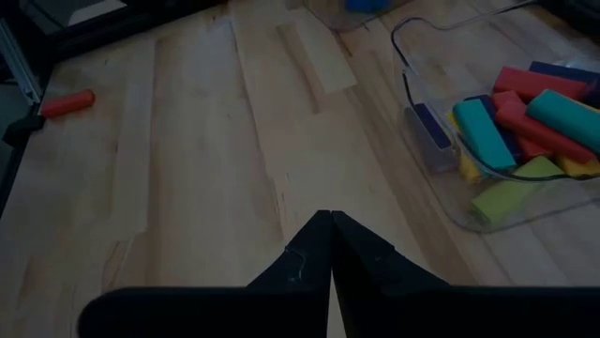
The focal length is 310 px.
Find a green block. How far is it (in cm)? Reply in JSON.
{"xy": [475, 123], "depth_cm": 26.9}
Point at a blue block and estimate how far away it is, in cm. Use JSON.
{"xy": [509, 137], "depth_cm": 27.1}
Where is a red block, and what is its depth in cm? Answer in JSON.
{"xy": [528, 83], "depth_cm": 29.1}
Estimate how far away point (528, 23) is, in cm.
36.9
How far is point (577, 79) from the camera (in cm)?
28.4
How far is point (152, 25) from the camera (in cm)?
54.9
